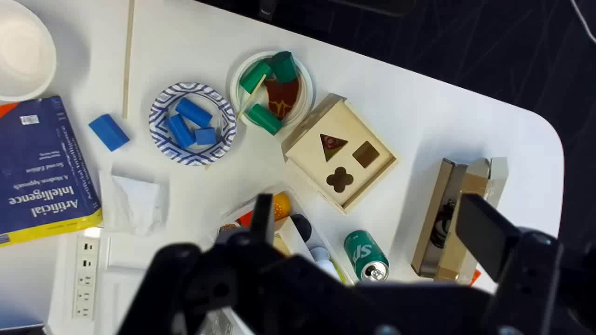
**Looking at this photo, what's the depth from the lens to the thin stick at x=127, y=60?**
60.7 centimetres.

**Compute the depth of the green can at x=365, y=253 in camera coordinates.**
68.7 centimetres.

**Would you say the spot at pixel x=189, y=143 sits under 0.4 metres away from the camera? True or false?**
False.

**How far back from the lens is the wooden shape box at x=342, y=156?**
64.2 centimetres.

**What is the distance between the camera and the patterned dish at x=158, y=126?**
62.0 centimetres.

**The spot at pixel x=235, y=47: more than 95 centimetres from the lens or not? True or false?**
False.

